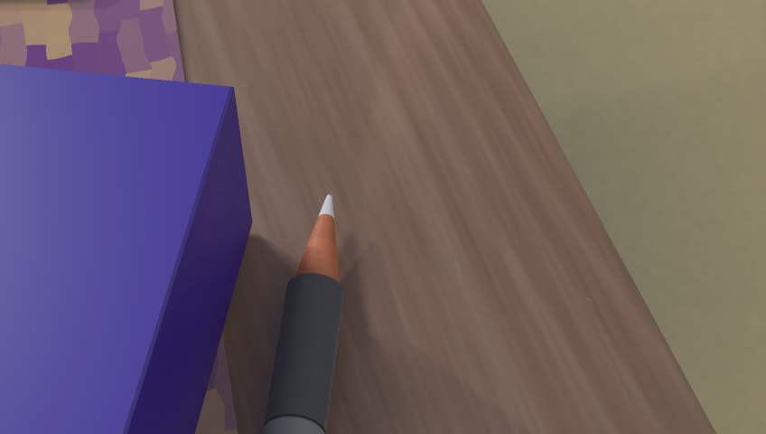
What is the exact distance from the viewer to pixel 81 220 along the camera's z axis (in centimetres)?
35.6

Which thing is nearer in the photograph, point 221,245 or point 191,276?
point 191,276

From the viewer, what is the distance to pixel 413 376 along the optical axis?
398 millimetres

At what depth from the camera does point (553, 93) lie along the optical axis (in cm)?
178.4

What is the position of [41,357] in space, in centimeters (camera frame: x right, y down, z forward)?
(-8.0, 3.3, 33.0)

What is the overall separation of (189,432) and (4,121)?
96 millimetres

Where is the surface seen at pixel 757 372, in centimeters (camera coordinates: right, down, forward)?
(40.0, 16.6, 151.2)

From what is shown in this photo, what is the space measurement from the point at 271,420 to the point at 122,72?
0.510ft

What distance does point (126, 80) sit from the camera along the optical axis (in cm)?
38.8

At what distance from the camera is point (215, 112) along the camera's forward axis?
37.9 cm

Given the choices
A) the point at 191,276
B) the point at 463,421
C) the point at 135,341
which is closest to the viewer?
the point at 135,341

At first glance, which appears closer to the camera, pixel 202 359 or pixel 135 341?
pixel 135 341

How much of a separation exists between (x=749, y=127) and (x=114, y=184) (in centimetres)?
147.5

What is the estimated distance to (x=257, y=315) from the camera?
41.3 cm

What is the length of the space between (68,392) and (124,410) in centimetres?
1.4

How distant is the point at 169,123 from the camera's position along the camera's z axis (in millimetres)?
377

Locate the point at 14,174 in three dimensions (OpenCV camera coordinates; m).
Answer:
(-0.095, -0.011, 0.366)

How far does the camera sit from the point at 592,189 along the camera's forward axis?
168.1cm

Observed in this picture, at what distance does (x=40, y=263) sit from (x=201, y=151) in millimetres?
52

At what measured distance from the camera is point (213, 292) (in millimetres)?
389

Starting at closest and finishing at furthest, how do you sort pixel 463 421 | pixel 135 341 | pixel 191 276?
1. pixel 135 341
2. pixel 191 276
3. pixel 463 421

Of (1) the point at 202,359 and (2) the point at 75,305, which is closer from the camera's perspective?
(2) the point at 75,305

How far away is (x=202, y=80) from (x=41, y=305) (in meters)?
0.15
